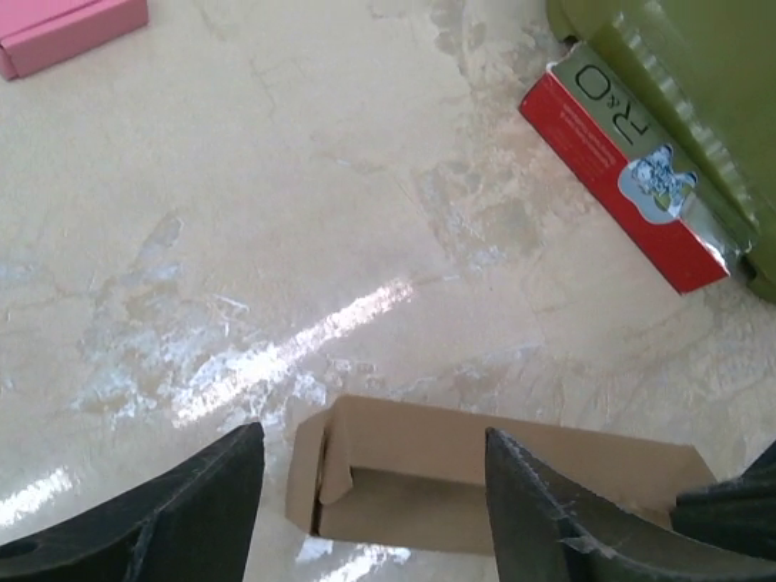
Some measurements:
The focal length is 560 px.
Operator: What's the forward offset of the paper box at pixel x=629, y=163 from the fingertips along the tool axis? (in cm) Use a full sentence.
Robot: The gripper's remaining advance to be level with the paper box at pixel x=629, y=163 is 25.5 cm.
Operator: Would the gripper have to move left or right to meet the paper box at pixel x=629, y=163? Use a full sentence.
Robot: The side of the gripper that the paper box at pixel x=629, y=163 is on is the right.
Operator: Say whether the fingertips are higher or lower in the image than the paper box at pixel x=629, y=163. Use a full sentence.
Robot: The fingertips are lower in the image.
